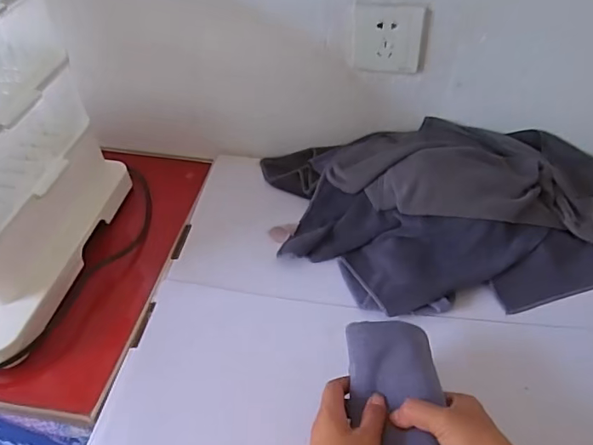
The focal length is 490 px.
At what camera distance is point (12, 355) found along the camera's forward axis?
54.3 centimetres

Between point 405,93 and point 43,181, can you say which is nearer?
point 43,181

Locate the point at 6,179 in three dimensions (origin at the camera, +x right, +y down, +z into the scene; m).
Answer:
(-0.332, -0.050, 0.584)

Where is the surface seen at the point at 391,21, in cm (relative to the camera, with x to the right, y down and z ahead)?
(11.5, -24.1, 58.3)

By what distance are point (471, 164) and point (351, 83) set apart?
0.195 m

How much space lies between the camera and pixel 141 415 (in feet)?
1.692

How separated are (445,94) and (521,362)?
0.348m

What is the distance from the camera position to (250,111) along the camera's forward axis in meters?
0.730

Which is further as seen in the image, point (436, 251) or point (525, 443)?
point (436, 251)

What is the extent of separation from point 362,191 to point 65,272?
0.378 meters

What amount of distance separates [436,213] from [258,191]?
259 mm

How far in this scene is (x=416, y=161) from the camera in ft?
1.988

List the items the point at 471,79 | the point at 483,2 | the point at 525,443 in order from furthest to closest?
1. the point at 471,79
2. the point at 483,2
3. the point at 525,443

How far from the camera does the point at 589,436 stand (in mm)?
478

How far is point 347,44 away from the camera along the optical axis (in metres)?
0.616

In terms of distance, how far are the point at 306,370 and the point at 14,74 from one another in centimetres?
44.4

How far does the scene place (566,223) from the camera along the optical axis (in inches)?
23.99

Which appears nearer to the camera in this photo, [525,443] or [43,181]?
[525,443]

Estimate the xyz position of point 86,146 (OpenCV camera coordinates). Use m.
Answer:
(-0.277, -0.100, 0.667)

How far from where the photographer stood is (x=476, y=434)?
1.217 feet

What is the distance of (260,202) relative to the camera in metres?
0.703

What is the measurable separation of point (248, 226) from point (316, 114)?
0.627 feet

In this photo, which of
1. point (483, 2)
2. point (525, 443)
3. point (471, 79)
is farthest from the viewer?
point (471, 79)
